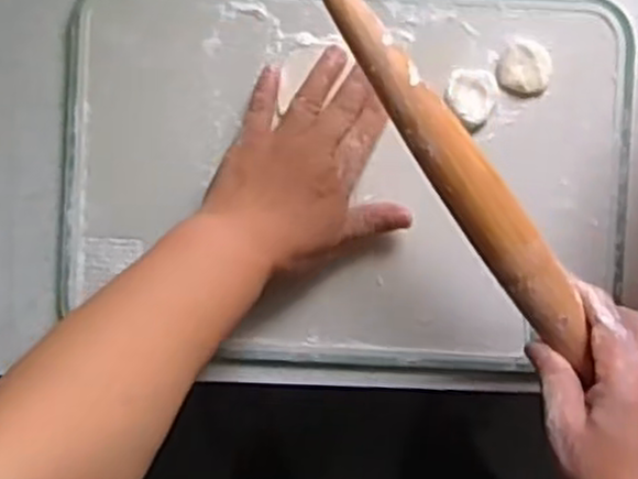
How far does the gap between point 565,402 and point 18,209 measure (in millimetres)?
374

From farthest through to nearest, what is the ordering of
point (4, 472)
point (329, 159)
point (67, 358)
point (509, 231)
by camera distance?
1. point (329, 159)
2. point (509, 231)
3. point (67, 358)
4. point (4, 472)

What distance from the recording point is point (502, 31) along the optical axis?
0.546 meters

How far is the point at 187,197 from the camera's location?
0.564 m

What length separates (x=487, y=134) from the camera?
54.6 centimetres

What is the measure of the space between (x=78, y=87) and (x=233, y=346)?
19.9cm

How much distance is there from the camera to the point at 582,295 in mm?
458

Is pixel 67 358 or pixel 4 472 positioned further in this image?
pixel 67 358

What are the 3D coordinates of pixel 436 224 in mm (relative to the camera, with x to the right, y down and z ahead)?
(77, -10, 544)

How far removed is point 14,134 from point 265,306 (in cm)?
20.2

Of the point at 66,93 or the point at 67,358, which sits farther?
the point at 66,93

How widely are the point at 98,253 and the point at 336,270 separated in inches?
6.30

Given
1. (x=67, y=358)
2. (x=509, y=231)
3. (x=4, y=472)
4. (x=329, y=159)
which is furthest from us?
(x=329, y=159)

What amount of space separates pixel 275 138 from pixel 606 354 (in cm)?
23.9

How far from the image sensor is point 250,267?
463 mm

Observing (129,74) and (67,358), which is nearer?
(67,358)

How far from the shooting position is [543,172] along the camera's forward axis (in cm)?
54.2

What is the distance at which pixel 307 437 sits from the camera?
1.366 metres

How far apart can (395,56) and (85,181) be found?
9.47 inches

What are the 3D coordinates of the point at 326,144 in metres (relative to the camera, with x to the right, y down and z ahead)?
(0.005, -0.059, 0.529)

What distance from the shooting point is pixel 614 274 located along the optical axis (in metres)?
0.534

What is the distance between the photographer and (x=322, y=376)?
1.832 feet

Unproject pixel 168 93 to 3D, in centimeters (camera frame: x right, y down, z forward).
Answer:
(-9.9, -9.6, 56.3)
